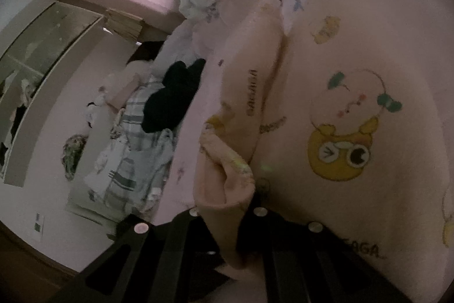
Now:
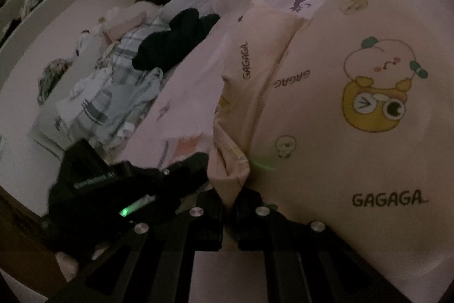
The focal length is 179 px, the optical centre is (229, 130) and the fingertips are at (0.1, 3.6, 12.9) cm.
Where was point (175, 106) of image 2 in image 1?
[188, 168]
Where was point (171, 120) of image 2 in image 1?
[187, 182]
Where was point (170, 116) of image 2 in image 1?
[186, 178]
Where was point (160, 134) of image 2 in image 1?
[182, 196]
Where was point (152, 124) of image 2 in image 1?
[174, 187]
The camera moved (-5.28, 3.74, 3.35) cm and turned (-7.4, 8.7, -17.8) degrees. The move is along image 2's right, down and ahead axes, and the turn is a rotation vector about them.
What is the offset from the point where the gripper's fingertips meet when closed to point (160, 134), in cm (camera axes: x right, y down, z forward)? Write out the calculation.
Same point in image 1: (182, 196)
Lens distortion: too large to triangulate
Depth ≈ 26.3 cm
Right of the camera ≈ -10.8 cm
Down from the camera ≈ 0.7 cm
From the fingertips = (right, down, depth) − fingertips = (-10.8, 0.7, 26.3) − (0.1, 3.6, 12.9) = (-10.9, -2.9, 13.4) cm
Would the fingertips close on that exact spot? no
